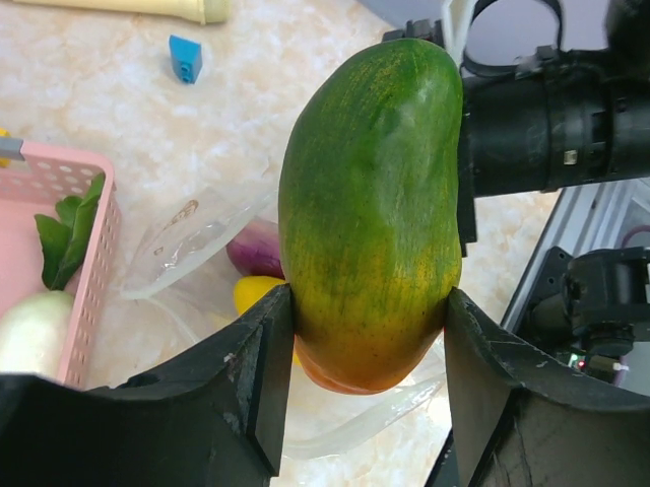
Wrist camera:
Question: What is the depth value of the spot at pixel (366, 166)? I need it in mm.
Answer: 118 mm

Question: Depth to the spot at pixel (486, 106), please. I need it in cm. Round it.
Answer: 18 cm

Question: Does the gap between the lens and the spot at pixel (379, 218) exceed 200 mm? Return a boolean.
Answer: false

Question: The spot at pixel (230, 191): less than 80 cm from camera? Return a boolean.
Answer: true

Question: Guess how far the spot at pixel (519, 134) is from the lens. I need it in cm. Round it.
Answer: 18 cm

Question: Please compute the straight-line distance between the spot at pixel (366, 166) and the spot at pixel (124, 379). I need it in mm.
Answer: 341 mm

